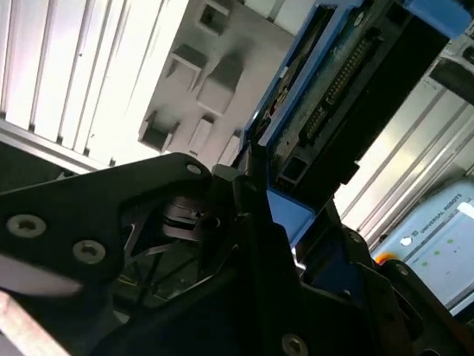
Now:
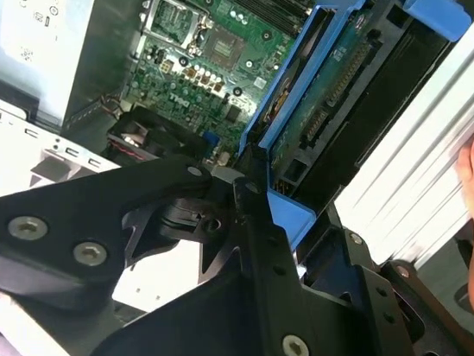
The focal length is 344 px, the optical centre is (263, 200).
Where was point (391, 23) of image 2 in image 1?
moved
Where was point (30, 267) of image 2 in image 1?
on the gripper
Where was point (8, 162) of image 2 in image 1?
[129, 55]
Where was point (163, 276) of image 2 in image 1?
hidden
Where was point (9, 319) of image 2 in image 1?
on the gripper
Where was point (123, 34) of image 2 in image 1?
out of view
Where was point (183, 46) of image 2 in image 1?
out of view
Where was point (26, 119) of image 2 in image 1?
out of view
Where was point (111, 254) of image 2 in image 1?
on the gripper
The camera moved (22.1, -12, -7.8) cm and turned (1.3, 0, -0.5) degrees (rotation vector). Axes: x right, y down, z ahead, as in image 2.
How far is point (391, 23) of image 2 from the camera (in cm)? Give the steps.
Match in image 1: it moved, so can't triangulate
Depth ≈ 10.1 cm
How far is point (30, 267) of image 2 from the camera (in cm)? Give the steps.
Match in image 1: it moves with the camera, so can't triangulate
Depth ≈ 6.0 cm
